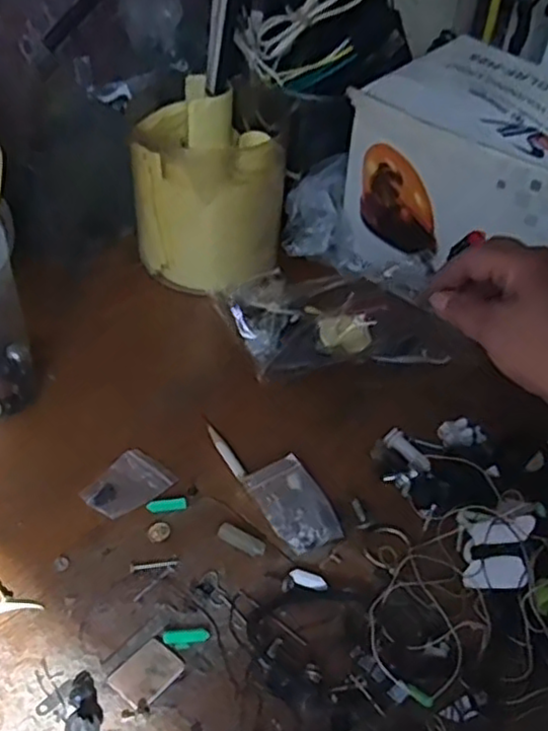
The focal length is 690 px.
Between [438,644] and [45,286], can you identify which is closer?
[438,644]

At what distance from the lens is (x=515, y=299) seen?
1.257 ft

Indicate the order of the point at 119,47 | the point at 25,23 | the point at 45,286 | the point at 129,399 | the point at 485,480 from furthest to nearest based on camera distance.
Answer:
the point at 119,47 → the point at 25,23 → the point at 45,286 → the point at 129,399 → the point at 485,480

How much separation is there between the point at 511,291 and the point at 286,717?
10.01 inches

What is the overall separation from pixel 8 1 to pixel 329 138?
28.6 centimetres

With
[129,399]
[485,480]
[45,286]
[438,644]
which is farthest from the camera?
[45,286]

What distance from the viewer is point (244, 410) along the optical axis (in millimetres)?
503

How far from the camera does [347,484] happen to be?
0.467 m

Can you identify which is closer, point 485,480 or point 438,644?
point 438,644

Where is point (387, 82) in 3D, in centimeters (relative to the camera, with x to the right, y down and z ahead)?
(8.4, -20.1, 57.9)

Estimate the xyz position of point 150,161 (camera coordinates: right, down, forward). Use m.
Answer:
(-0.092, -0.144, 0.561)

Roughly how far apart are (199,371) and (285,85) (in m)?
0.249

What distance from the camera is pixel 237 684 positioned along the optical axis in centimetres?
34.5

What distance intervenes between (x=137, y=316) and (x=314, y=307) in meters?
0.144

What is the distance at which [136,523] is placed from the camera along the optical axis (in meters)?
0.424

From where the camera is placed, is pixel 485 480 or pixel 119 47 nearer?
pixel 485 480

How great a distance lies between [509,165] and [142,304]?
292 mm

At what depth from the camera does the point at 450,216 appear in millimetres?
554

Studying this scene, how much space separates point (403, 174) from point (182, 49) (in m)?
0.253

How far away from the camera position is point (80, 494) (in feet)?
1.432

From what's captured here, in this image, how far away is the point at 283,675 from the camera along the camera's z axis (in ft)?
1.110

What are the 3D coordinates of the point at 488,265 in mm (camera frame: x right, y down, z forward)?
(117, -50, 403)

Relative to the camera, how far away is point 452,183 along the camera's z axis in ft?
1.777
